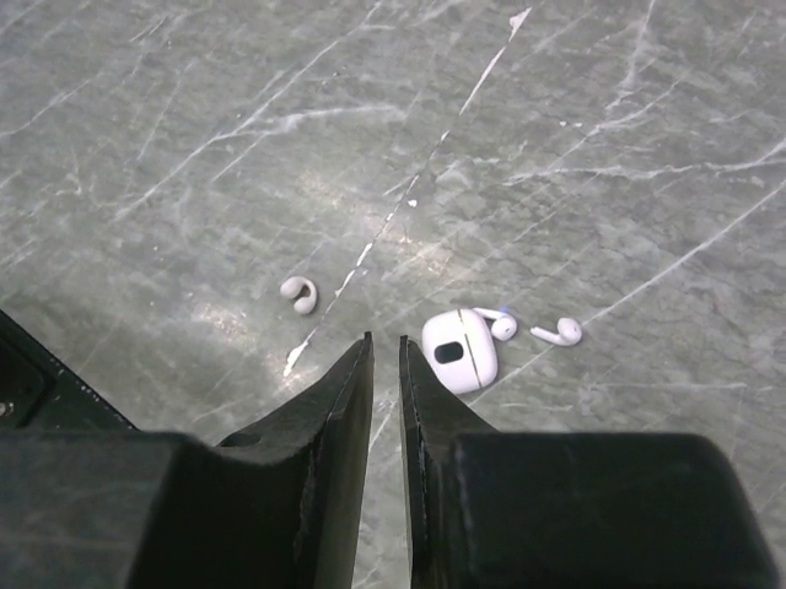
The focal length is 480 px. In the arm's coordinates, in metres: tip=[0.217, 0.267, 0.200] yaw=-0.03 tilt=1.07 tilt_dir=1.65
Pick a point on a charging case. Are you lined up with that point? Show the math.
Charging case: at (459, 352)
Going straight down, the gripper lands at: (450, 367)
Error right in the image ~ 0.009 m
Error up in the image ~ 0.008 m
Image right, in the arm's axes = (cos(yaw), sin(yaw)) = (cos(-0.03), sin(-0.03)) = (1.000, -0.030)
Image up, in the arm's axes = (-sin(yaw), cos(yaw)) = (0.030, 1.000)
Move = error right * image right + error up * image up = 0.009 * (1.000, -0.030) + 0.008 * (0.030, 1.000) = (0.009, 0.008) m
Goal = tip + move = (0.217, 0.267) + (0.009, 0.008) = (0.226, 0.275) m
Length of the move = sqrt(0.009**2 + 0.008**2) = 0.012 m
Lined up (within 0.02 m)? 0.012 < 0.02, so yes
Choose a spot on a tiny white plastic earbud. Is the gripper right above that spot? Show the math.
Tiny white plastic earbud: at (504, 328)
Going straight down, the gripper lands at: (450, 367)
Error right in the image ~ 0.037 m
Error up in the image ~ 0.025 m
Image right, in the arm's axes = (cos(yaw), sin(yaw)) = (cos(-0.03), sin(-0.03)) = (1.000, -0.030)
Image up, in the arm's axes = (-sin(yaw), cos(yaw)) = (0.030, 1.000)
Move = error right * image right + error up * image up = 0.037 * (1.000, -0.030) + 0.025 * (0.030, 1.000) = (0.038, 0.024) m
Goal = tip + move = (0.217, 0.267) + (0.038, 0.024) = (0.255, 0.291) m
Length of the move = sqrt(0.038**2 + 0.024**2) = 0.045 m
Lined up (within 0.02 m)? 0.045 >= 0.02, so no
